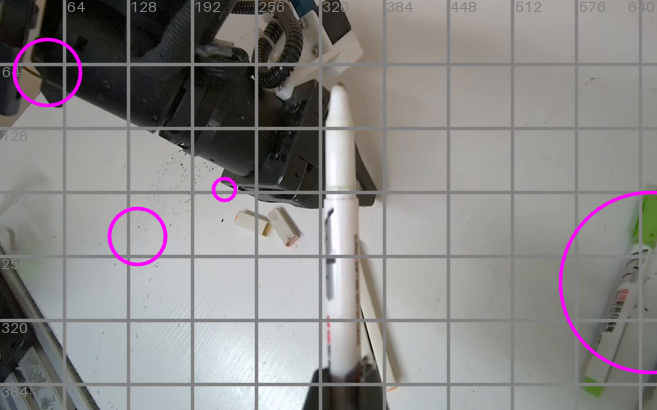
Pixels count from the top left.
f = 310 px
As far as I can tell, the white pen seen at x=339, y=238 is 0.083 metres from the camera.
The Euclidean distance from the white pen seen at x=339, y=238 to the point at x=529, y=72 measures 0.293 metres.
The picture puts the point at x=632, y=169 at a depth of 0.222 metres.
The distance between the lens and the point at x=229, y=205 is 0.329 metres.
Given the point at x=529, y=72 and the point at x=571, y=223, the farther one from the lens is the point at x=529, y=72.
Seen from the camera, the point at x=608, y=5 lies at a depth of 0.274 metres.
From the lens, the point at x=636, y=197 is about 0.216 metres away.
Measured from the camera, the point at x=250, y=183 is 0.202 metres away.
